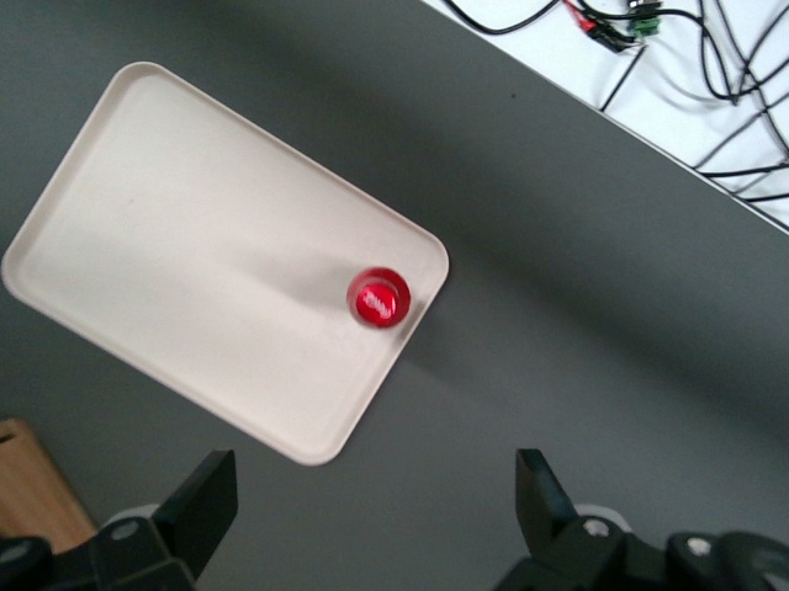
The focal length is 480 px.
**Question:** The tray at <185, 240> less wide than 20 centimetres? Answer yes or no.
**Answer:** no

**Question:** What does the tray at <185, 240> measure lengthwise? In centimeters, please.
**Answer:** 38.5 centimetres

